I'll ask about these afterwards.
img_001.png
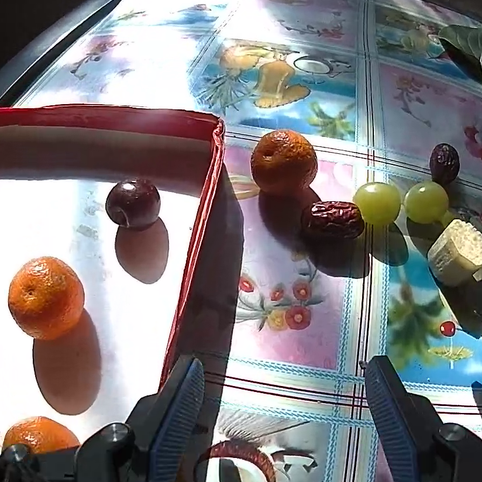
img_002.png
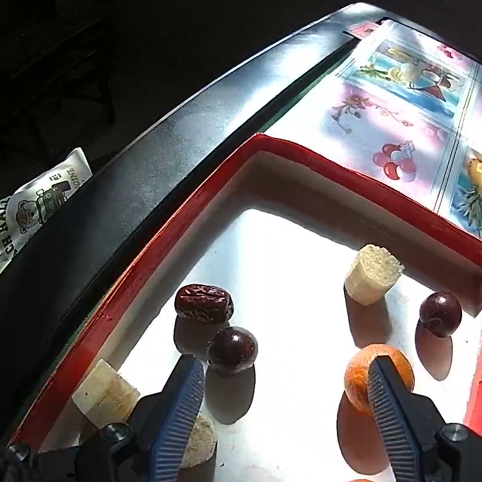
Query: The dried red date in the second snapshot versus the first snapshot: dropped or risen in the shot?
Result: dropped
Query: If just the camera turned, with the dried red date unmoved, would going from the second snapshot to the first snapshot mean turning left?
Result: yes
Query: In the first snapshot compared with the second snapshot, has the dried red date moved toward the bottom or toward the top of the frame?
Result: toward the top
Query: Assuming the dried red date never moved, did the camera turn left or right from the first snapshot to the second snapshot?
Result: right
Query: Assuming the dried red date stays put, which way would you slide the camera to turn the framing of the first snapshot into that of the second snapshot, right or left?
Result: right
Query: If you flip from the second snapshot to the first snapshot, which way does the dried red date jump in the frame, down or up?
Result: up
